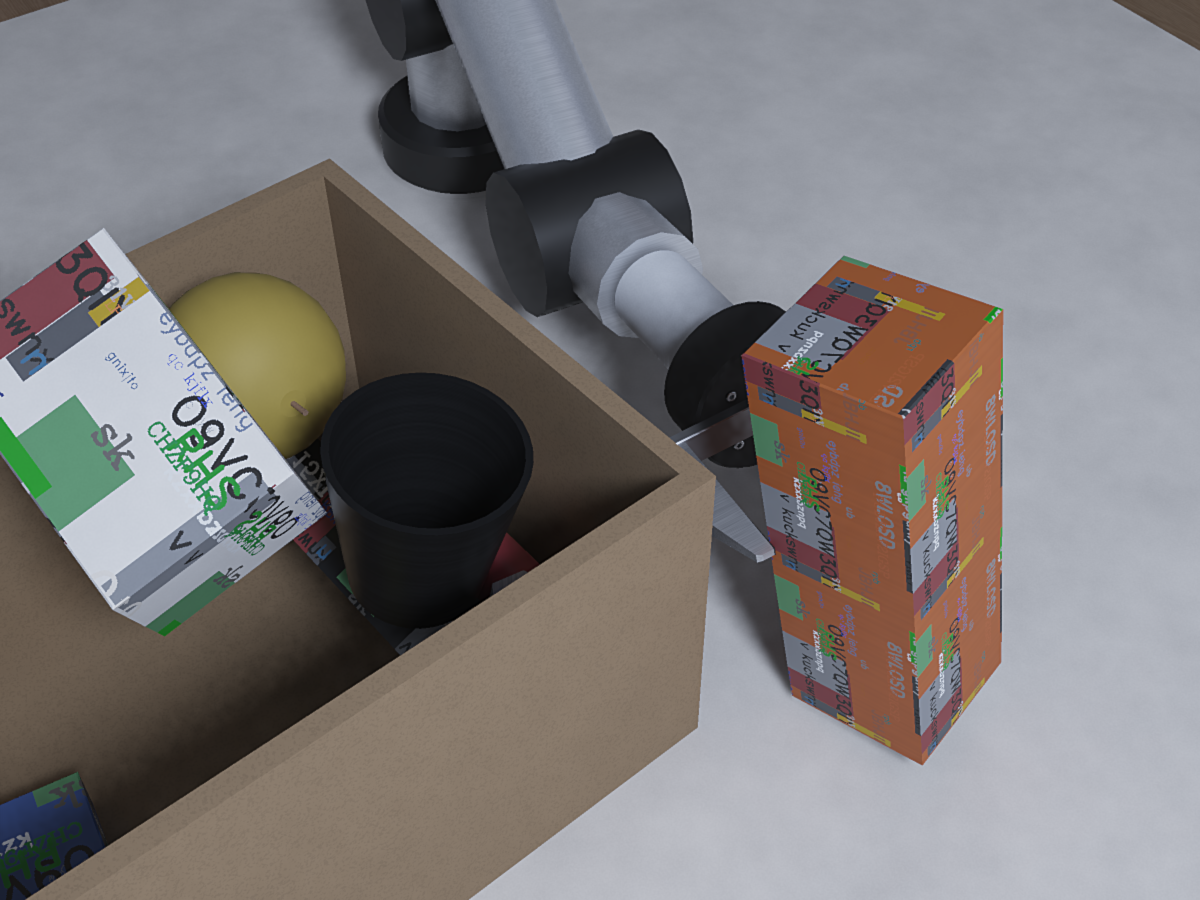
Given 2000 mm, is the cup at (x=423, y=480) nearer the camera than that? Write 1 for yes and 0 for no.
1

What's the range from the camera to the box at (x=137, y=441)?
Its depth is about 553 mm.

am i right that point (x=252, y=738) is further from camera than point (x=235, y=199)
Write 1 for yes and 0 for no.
0

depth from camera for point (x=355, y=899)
About 581 mm.

